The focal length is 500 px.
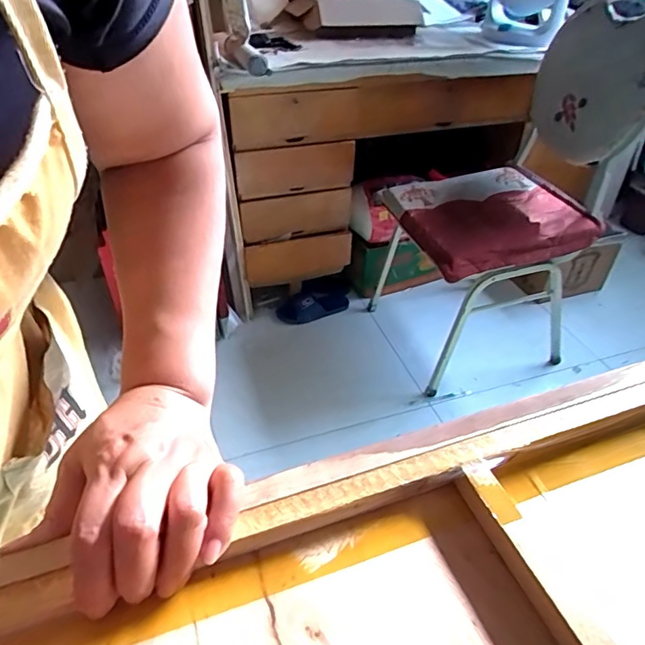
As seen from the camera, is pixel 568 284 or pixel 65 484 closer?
pixel 65 484

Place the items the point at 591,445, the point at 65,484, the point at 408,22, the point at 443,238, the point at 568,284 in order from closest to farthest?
1. the point at 65,484
2. the point at 591,445
3. the point at 443,238
4. the point at 408,22
5. the point at 568,284

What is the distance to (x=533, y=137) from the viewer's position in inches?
61.83

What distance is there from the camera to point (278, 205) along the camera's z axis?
1812mm

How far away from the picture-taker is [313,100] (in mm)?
1372

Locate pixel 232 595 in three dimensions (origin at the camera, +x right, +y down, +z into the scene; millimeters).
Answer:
(-46, 138, 255)

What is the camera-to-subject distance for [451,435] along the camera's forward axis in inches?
12.23

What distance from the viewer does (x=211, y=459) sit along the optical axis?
11.08 inches

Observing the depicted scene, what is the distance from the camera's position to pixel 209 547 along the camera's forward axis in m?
0.249

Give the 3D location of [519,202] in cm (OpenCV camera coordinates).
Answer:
(53.8, -32.7, 136.6)

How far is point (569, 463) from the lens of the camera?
30.8 centimetres

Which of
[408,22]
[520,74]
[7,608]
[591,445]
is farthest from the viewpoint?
[408,22]

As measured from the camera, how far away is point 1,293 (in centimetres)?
15.4

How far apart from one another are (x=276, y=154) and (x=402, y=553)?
1.315 m

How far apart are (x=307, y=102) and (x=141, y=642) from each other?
1363mm

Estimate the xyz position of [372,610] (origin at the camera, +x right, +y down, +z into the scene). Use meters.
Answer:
(0.025, 0.143, 0.250)

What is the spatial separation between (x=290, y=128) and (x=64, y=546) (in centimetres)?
131.3

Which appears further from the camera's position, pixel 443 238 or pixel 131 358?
pixel 443 238

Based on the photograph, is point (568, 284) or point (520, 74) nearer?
point (520, 74)

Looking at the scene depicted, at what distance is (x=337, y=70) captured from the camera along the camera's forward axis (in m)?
1.365

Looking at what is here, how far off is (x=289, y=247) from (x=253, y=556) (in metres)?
1.478

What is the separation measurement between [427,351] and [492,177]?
22.14 inches

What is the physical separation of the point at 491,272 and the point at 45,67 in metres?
1.162
